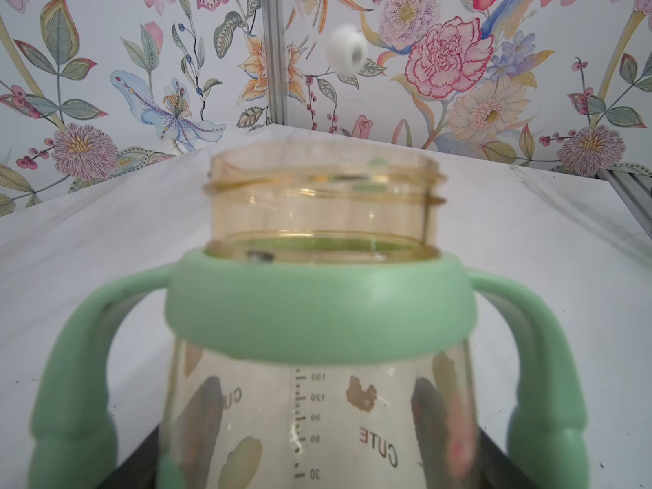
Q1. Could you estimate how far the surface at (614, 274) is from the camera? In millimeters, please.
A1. 272 mm

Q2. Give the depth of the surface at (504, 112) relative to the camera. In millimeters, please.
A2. 537 mm

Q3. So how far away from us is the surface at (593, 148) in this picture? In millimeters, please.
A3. 498 mm

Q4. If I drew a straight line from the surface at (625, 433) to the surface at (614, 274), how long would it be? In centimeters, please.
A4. 17.3 cm

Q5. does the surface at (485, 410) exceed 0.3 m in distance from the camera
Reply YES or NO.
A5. NO

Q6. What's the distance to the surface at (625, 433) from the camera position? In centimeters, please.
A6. 16.2 cm

